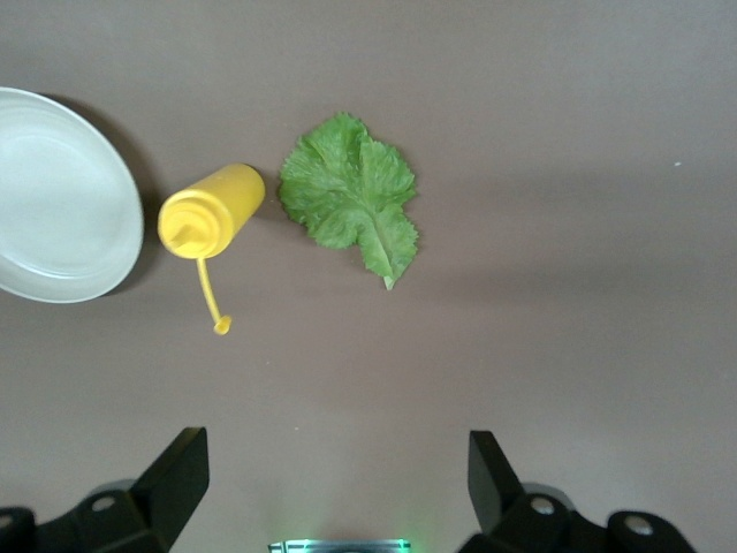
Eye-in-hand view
Looking from the camera, where would a wedge on the yellow squeeze bottle located at (210, 214) stop it from drifting sideways into the lettuce leaf located at (351, 196), right or left? Answer in JSON. Answer: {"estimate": "right"}
Suppose a gust pushed the lettuce leaf located at (351, 196) leftward in the camera's view. Would that bring it nearer to the yellow squeeze bottle located at (210, 214) side to side? Answer in JSON. Answer: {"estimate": "yes"}
